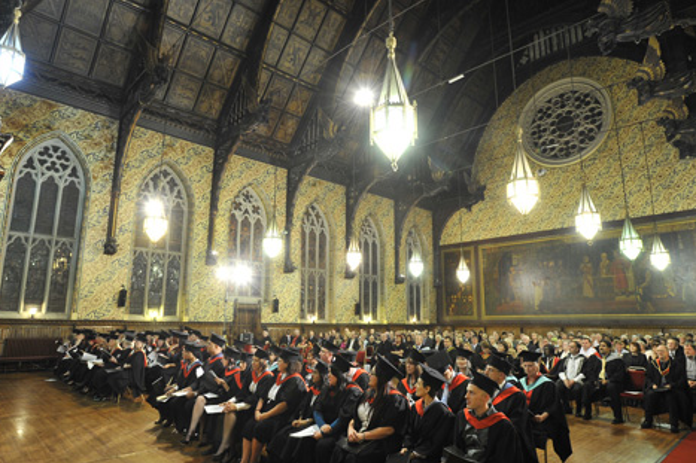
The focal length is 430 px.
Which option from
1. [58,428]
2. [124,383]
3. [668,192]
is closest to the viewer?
[58,428]

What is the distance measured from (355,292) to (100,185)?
1052cm

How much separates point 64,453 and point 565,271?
1725 centimetres

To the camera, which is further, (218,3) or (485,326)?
(485,326)

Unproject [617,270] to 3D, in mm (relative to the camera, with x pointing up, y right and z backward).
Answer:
(-1427, 9832, -16150)

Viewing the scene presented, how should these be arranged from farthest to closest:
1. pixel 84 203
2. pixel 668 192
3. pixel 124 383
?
1. pixel 668 192
2. pixel 84 203
3. pixel 124 383

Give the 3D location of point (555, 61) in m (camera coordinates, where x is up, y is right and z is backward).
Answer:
(7.27, 8.83, -18.94)

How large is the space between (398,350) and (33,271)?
10.3 metres

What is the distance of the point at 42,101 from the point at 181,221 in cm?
504

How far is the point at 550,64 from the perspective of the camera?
1906 cm

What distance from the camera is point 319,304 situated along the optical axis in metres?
17.5

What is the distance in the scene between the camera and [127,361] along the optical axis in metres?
8.60

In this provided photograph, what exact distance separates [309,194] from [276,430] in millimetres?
13028

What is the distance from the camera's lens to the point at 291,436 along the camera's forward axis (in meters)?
4.78

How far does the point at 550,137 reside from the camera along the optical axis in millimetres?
18994

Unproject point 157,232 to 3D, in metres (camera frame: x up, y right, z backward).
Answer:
(-0.04, -4.99, -10.98)

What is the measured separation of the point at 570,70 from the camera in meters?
17.0

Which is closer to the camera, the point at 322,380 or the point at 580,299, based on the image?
the point at 322,380

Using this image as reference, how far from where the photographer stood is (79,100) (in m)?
12.2

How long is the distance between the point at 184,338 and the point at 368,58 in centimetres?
1192

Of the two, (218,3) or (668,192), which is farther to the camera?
(668,192)

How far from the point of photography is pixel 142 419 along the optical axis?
7.17m

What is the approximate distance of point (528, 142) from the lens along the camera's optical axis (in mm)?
19619
